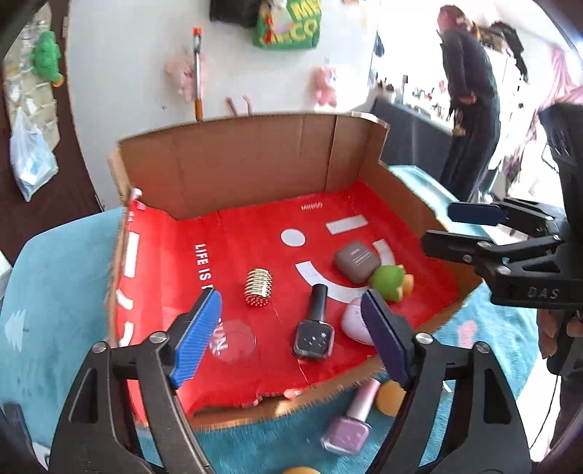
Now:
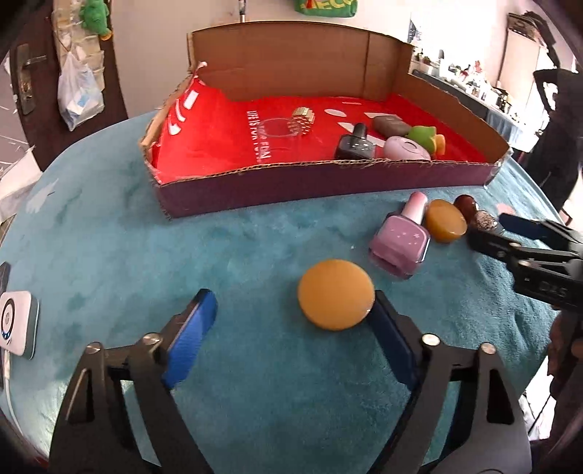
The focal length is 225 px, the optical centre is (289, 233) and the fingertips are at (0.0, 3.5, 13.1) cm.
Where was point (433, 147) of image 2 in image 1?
[399, 296]
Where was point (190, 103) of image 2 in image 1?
[132, 262]
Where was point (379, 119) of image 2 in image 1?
[342, 255]
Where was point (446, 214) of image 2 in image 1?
[394, 392]
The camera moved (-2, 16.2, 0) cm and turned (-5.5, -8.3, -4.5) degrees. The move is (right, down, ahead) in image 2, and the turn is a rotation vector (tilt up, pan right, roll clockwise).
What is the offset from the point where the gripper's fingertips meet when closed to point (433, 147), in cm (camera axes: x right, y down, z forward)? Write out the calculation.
Match in image 1: (399, 296)
Lens distortion: too large to triangulate
Estimated depth ≈ 21.0 cm
Right of the camera ≈ 16.9 cm
Down from the camera ≈ -10.1 cm
Offset = (right, down, depth) − fingertips = (16.9, -10.1, 21.0) − (0.0, 3.5, 13.1) = (16.9, -13.6, 7.9) cm
Would the fingertips close on that exact spot? no
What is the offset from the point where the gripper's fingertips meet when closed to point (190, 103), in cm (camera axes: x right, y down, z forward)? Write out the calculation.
Match in image 1: (132, 262)
Lens distortion: too large to triangulate
Estimated depth ≈ 22.5 cm
Right of the camera ≈ -12.2 cm
Down from the camera ≈ -16.2 cm
Offset = (right, down, depth) − fingertips = (-12.2, -16.2, 22.5) − (0.0, 3.5, 13.1) = (-12.2, -19.7, 9.4) cm
Would the fingertips close on that exact spot? no
